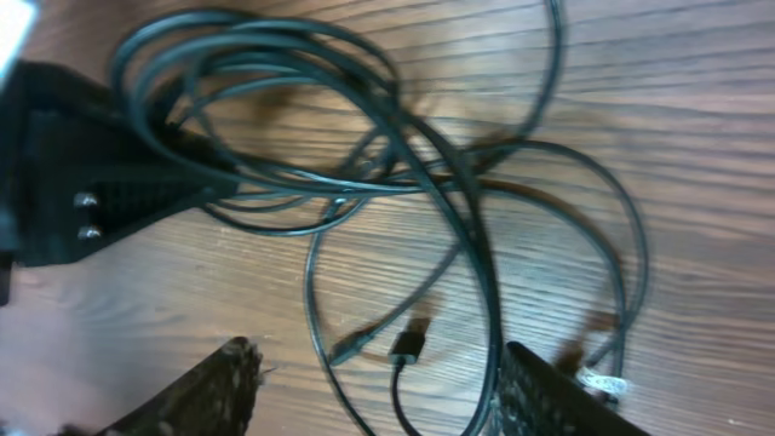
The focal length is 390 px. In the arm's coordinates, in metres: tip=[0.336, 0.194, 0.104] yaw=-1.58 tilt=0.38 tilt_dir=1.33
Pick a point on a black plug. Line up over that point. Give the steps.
Black plug: pixel (412, 342)
Spot straight below the gripper: (466, 217)
Gap right in the image ≈ -0.024 m
Gap up in the image ≈ -0.078 m
Image right, in the arm's axes = (cos(yaw), sin(yaw)) = (cos(-1.58), sin(-1.58)) = (-0.009, -1.000)
Image up, in the arm's axes = (-sin(yaw), cos(yaw)) = (1.000, -0.009)
Move = gap right × image right + gap up × image up = -0.024 × (-0.009, -1.000) + (-0.078) × (1.000, -0.009) = (-0.078, 0.025) m
Target = tip + move = (0.336, 0.194) + (-0.078, 0.025) = (0.258, 0.219) m
Distance to move = √((-0.078)² + 0.025²) = 0.082 m
Already lined up (within 0.02 m)? 0.082 ≥ 0.02, so no
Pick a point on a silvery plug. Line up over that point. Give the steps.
Silvery plug: pixel (602, 382)
Spot straight below the gripper: (466, 217)
Gap right in the image ≈ 0.073 m
Gap up in the image ≈ -0.074 m
Image right, in the arm's axes = (cos(yaw), sin(yaw)) = (cos(-1.58), sin(-1.58)) = (-0.009, -1.000)
Image up, in the arm's axes = (-sin(yaw), cos(yaw)) = (1.000, -0.009)
Move = gap right × image right + gap up × image up = 0.073 × (-0.009, -1.000) + (-0.074) × (1.000, -0.009) = (-0.075, -0.072) m
Target = tip + move = (0.336, 0.194) + (-0.075, -0.072) = (0.261, 0.122) m
Distance to move = √((-0.075)² + (-0.072)²) = 0.104 m
Already lined up (within 0.02 m)? 0.104 ≥ 0.02, so no
